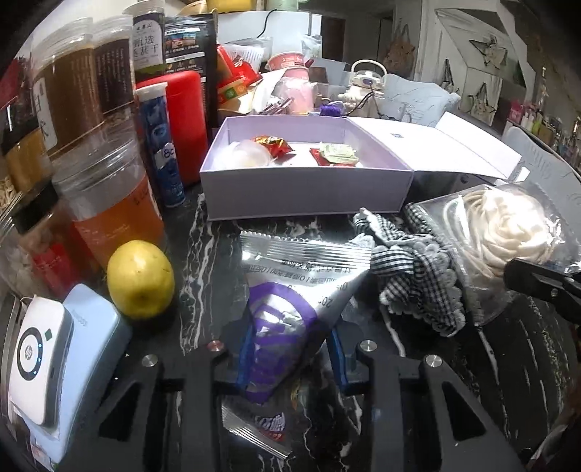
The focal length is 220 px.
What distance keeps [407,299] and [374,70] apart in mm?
587

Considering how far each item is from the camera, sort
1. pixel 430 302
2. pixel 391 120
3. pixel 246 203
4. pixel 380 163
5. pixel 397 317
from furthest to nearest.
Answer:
pixel 391 120 → pixel 380 163 → pixel 246 203 → pixel 397 317 → pixel 430 302

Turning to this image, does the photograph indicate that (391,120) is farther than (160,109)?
Yes

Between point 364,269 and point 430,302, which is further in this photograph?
point 430,302

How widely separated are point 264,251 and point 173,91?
8.63 inches

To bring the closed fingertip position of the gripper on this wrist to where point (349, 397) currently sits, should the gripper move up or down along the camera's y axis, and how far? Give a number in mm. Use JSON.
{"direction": "down", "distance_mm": 61}

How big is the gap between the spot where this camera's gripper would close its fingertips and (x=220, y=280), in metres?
0.070

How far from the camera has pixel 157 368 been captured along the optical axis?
61 mm

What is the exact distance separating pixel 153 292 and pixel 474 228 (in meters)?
0.202

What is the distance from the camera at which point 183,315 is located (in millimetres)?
148

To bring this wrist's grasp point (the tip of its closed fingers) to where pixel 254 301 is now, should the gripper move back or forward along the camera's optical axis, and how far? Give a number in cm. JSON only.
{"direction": "back", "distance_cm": 3.8}

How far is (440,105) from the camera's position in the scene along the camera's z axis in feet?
1.488

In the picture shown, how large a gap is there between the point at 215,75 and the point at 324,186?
29.3cm

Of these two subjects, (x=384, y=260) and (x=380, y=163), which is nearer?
(x=384, y=260)

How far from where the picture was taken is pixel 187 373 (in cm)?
6.1

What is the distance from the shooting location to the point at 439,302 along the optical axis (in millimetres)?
121

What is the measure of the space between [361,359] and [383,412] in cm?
2.8

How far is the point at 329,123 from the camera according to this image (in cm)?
35.9

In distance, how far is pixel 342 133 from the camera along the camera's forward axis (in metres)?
0.375

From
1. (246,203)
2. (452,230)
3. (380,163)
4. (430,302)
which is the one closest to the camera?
(452,230)

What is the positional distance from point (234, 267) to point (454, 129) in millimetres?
492

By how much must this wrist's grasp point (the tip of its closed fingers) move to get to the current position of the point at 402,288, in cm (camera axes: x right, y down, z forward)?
(7.8, -0.5, 0.7)

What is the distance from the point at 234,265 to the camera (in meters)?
0.185

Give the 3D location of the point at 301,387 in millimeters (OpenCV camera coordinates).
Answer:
(8, 88, 119)

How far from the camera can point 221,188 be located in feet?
0.651

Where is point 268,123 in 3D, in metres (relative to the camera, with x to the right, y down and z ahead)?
(-0.037, -0.214, 0.349)

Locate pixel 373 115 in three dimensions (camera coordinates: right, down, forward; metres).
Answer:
(0.181, -0.280, 0.395)
